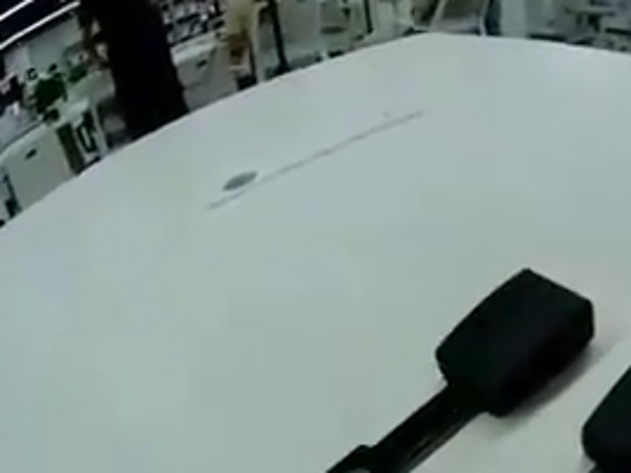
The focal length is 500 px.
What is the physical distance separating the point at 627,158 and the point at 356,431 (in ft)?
1.099

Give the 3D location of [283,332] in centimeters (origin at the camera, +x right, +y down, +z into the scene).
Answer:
(-2.2, 5.9, 31.5)

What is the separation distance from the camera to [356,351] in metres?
0.280

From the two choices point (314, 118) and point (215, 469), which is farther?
point (314, 118)

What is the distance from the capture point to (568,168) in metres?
0.387

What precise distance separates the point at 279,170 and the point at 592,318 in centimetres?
37.8

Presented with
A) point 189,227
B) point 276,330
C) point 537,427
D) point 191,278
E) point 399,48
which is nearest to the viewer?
point 537,427

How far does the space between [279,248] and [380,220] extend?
0.084 metres

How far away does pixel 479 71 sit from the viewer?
0.690 meters

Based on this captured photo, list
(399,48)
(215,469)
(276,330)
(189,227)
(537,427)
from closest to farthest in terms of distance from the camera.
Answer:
1. (537,427)
2. (215,469)
3. (276,330)
4. (189,227)
5. (399,48)

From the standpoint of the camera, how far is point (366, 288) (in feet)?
1.068

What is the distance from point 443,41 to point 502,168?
0.623 meters

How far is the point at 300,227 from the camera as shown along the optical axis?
16.53 inches

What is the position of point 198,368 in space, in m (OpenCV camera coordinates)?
(-0.079, 0.080, 0.312)

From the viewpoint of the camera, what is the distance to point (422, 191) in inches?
16.19

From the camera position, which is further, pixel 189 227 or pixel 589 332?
pixel 189 227

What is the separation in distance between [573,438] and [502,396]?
0.126 feet

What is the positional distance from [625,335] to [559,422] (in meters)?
0.069

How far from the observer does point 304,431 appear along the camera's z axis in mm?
245

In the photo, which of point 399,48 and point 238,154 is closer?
point 238,154

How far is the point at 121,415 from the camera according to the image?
300 mm

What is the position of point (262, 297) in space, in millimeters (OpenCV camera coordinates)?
(-38, 41, 352)

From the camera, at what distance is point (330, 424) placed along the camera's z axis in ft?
0.799
